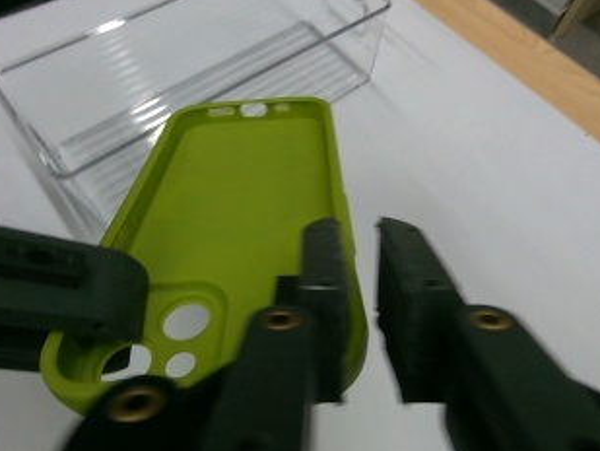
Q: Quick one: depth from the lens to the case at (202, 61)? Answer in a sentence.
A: The z-distance from the camera to the case at (202, 61) is 14.8 in.
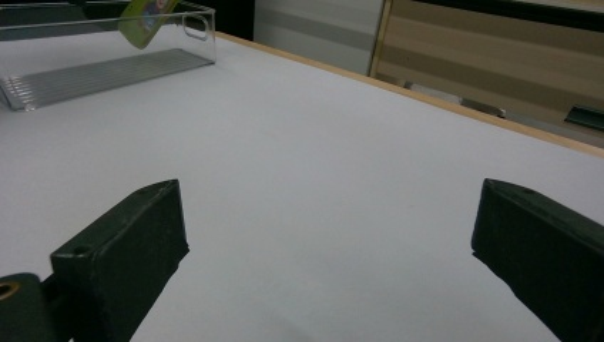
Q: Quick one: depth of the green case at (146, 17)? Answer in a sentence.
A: The z-distance from the camera to the green case at (146, 17) is 14.2 in.
